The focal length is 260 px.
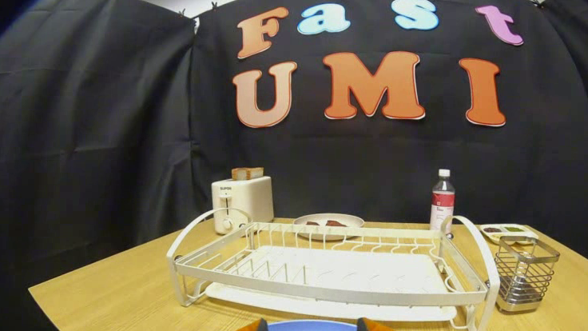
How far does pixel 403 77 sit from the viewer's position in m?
0.81

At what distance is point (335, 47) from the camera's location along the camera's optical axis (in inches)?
35.73

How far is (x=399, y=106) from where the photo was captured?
81.5 cm

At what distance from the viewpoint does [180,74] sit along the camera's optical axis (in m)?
1.08

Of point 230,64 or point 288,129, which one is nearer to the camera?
point 288,129

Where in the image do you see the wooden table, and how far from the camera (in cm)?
(127, 317), 25.8 cm

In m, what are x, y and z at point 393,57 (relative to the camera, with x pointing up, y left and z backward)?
(0.464, -0.338, -0.820)

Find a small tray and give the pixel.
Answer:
(506,232)

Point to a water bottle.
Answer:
(443, 201)

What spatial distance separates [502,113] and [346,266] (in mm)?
790

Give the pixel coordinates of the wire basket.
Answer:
(525, 273)

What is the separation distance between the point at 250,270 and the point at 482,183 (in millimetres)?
771

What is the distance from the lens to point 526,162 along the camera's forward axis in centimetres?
63.3

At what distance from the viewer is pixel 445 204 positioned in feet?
1.85

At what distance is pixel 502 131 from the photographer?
2.213 ft

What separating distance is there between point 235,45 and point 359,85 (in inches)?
24.94

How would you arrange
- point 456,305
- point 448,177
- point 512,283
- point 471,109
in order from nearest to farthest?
point 456,305 < point 512,283 < point 448,177 < point 471,109

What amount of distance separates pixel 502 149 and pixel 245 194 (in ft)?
2.73

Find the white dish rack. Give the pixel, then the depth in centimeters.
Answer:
[335,273], 40.2 centimeters

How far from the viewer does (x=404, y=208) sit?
803mm

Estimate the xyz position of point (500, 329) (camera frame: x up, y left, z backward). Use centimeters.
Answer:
(-19.8, -23.9, -16.7)

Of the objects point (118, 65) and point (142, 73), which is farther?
point (142, 73)

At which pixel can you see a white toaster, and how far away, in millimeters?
(243, 201), 657 millimeters
